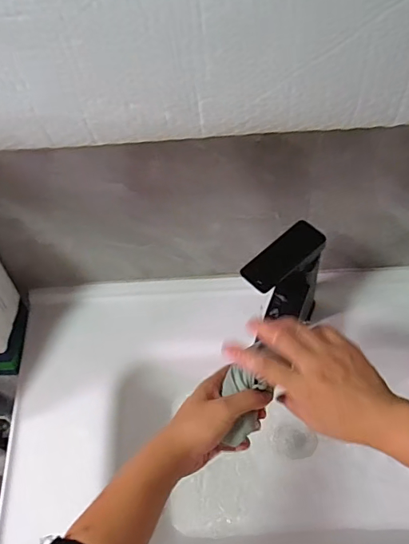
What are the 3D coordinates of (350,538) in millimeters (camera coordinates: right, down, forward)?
(187, 341, 500)

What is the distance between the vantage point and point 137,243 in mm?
632

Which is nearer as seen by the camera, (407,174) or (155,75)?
(155,75)

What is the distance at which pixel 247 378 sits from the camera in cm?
43.0

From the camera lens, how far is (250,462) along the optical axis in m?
0.633

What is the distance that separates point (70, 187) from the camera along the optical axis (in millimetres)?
556

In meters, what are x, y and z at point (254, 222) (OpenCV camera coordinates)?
(0.066, -0.053, 0.599)

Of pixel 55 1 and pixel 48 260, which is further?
pixel 48 260

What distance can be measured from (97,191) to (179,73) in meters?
0.265

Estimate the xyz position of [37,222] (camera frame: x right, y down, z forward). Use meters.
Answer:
(-0.207, -0.052, 0.607)

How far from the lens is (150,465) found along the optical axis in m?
0.359

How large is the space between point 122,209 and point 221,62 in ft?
0.966

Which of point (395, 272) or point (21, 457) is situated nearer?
point (21, 457)

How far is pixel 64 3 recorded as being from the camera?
29.8cm

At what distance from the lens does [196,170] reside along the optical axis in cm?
53.7

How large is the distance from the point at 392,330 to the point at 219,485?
0.351 meters

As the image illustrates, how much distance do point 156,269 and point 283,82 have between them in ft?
1.256

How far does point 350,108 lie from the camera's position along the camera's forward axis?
34.1 cm

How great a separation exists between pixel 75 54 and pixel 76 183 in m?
0.248

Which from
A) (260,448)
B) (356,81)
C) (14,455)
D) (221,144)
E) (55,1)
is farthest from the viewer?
(260,448)

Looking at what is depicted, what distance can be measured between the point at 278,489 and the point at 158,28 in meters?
0.562

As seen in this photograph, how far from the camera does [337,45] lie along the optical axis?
31.1 cm

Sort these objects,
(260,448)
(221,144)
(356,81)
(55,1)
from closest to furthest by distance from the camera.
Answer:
(55,1) → (356,81) → (221,144) → (260,448)
